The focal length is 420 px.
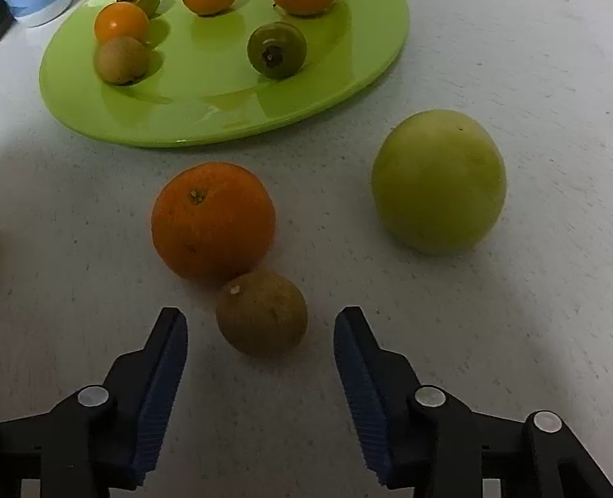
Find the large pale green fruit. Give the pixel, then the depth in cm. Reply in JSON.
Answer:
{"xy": [438, 181], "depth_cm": 12.2}

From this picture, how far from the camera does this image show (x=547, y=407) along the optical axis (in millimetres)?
122

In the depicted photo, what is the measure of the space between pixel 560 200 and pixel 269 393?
146 mm

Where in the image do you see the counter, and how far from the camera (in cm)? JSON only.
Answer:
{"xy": [591, 281], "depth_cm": 14.2}

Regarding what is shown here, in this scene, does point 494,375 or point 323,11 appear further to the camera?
point 323,11

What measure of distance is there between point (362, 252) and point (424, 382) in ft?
0.172

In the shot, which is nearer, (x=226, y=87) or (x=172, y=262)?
(x=172, y=262)

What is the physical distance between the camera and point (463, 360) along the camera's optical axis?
133 millimetres

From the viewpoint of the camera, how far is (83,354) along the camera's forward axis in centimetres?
13.5

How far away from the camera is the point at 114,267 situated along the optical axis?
0.152 m

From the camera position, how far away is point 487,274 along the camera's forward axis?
5.78 inches

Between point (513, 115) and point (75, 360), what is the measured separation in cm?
22.5

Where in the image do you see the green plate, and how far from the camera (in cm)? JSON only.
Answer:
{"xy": [379, 58], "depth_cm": 17.6}

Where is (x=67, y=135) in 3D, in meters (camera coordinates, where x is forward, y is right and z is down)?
(0.189, -0.127, -0.059)

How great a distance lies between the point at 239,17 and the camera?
0.729 ft

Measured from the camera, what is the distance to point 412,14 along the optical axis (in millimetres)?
228

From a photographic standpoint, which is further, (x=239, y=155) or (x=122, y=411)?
(x=239, y=155)

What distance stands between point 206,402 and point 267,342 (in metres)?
0.032

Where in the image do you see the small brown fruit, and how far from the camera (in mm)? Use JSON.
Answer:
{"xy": [261, 314], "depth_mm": 119}

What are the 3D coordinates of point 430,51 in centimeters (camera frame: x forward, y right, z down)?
(20.8, 7.3, -10.9)

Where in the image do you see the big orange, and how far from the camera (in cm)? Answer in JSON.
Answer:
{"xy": [212, 219], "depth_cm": 12.3}

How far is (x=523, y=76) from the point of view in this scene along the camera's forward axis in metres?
0.199
